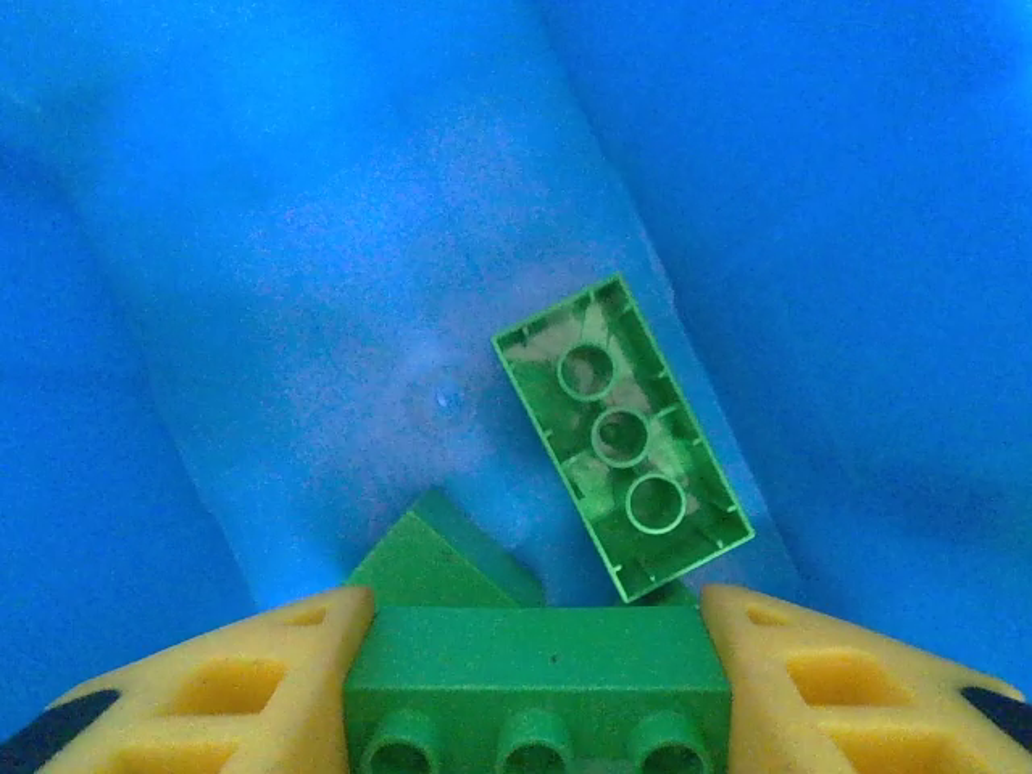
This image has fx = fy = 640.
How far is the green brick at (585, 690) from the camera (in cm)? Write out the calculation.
Physical span ≈ 4.4 cm
Endpoints: (344, 690), (729, 690)
Span in the image = 729 − 344 = 385 px
Depth = focal length × physical span / span in the image = 640 × 4.4 / 385 = 7.3 cm
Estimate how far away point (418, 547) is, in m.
0.126
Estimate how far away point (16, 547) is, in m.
0.101
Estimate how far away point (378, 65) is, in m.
0.159
